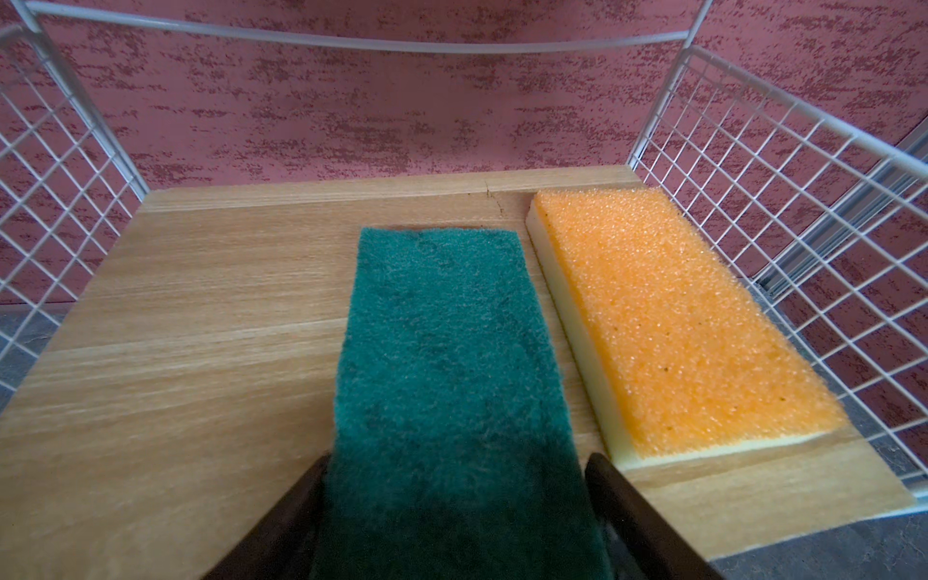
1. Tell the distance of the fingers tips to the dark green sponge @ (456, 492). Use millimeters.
10 millimeters
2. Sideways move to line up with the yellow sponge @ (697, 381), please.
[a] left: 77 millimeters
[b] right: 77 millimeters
[b]
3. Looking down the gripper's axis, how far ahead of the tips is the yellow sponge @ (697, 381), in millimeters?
19 millimeters
